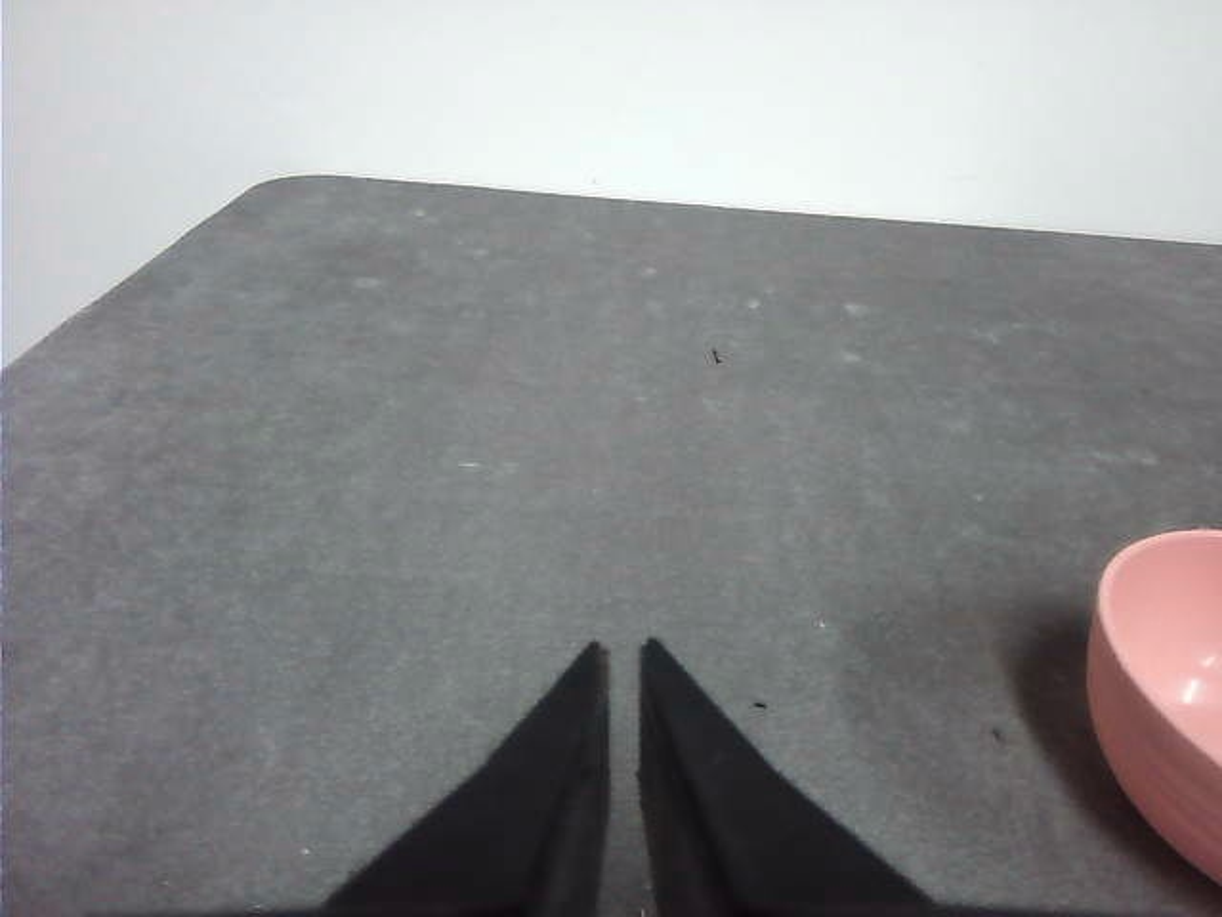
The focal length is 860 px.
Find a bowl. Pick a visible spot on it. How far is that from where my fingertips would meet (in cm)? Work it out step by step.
Where the fingertips would meet: at (632, 668), depth ≈ 12.3 cm
Bowl: at (1156, 631), depth ≈ 26.3 cm
Forward = object depth − fingertip depth = 26.3 − 12.3 = 14.0 cm
Right of the fingertips ≈ 15.9 cm
Down from the fingertips ≈ 2.2 cm
Distance = √(forward² + right² + down²) = √(14.0² + 15.9² + 2.2²) = 21.3 cm
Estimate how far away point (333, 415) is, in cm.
40.4
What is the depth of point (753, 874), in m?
0.070
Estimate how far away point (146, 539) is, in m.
0.322
